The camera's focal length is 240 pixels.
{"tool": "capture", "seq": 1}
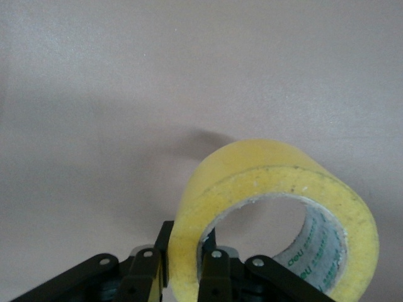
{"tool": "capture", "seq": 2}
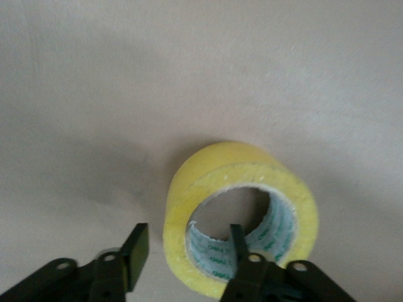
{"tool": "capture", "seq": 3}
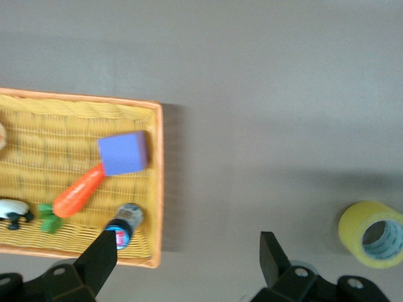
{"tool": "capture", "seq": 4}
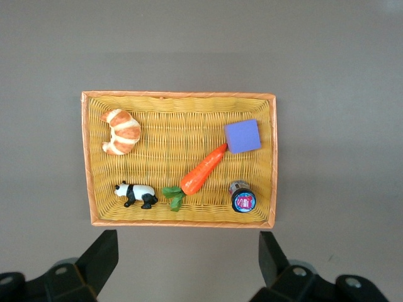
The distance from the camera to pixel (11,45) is 53.6 cm.
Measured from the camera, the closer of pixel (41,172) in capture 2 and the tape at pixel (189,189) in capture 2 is the tape at pixel (189,189) in capture 2.
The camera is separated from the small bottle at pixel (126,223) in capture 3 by 39.5 cm.
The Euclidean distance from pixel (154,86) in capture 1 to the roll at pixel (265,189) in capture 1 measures 15.4 cm.
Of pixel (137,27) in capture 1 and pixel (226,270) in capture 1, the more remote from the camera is pixel (137,27) in capture 1.
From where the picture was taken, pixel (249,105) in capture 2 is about 18.7 cm away.
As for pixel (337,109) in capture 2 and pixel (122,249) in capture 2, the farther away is pixel (337,109) in capture 2.
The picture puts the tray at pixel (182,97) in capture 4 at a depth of 49.6 cm.
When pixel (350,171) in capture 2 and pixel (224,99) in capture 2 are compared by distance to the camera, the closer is pixel (224,99) in capture 2.
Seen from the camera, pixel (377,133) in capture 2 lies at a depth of 20.3 cm.
